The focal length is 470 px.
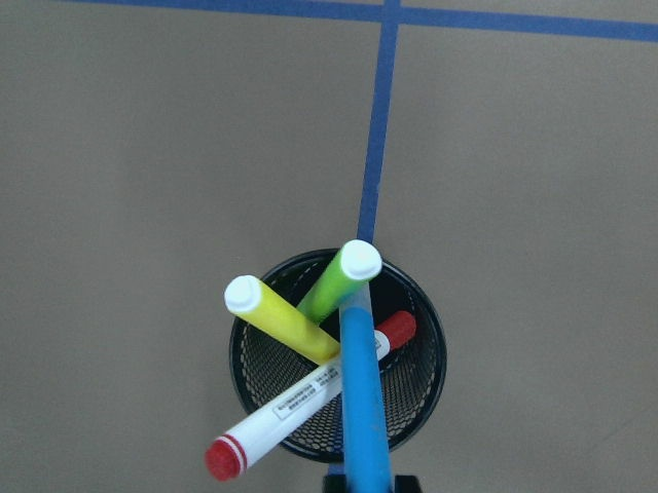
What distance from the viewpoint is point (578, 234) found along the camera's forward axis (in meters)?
0.279

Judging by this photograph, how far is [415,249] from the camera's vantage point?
0.944 ft

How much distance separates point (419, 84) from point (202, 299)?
189 mm

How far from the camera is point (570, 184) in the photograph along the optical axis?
0.912 ft

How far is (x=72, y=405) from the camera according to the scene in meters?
0.312

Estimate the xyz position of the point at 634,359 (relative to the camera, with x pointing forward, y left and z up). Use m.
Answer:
(0.278, -0.180, -0.068)

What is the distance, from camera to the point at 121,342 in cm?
30.7

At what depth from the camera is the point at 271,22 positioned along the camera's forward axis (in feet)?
0.954

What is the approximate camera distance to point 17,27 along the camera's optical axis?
30.7cm

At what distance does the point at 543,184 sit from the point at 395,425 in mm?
167

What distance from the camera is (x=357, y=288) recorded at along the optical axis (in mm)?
193

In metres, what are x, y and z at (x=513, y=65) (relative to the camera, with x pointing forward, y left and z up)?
(0.279, -0.108, 0.106)

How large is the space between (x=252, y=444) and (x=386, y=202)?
0.166 meters

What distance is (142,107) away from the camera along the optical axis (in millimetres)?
301

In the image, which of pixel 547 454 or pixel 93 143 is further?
pixel 93 143

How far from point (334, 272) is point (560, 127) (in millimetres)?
178

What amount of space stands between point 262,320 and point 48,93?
23.5cm

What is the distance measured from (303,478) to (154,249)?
17.3 cm

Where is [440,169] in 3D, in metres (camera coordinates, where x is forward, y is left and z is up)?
(0.285, -0.067, 0.045)

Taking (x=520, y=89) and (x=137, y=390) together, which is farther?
(x=137, y=390)

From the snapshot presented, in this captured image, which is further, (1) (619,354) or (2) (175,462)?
(2) (175,462)
